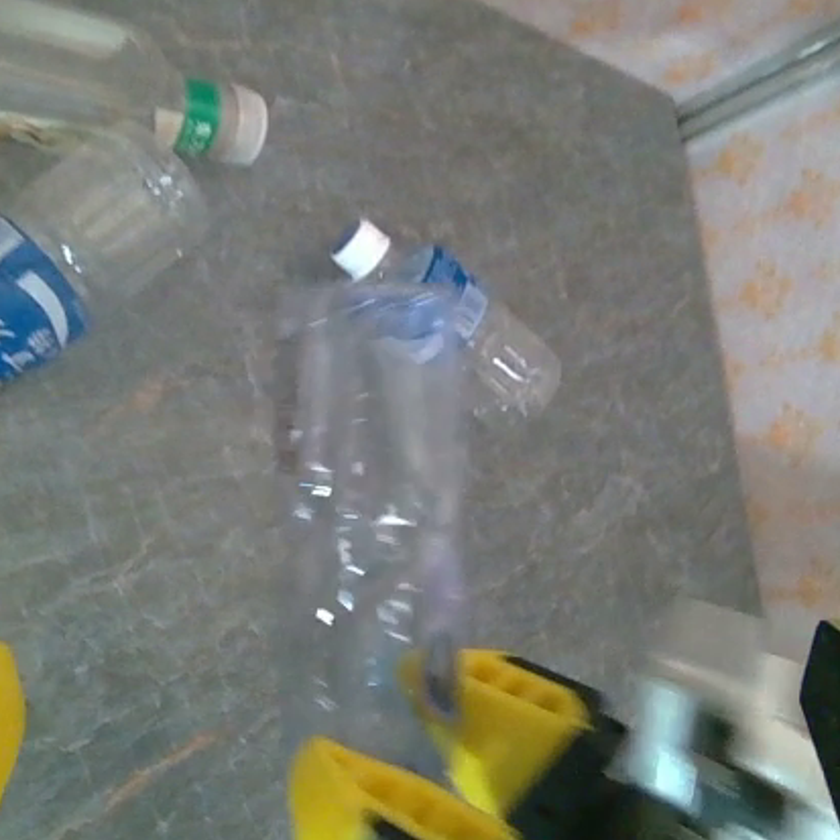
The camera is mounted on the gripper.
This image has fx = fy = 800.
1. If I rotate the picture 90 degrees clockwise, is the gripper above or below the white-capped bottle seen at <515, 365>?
Above.
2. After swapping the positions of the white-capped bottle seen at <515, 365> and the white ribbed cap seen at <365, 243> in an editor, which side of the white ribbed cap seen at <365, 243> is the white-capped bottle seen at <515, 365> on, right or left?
Left.
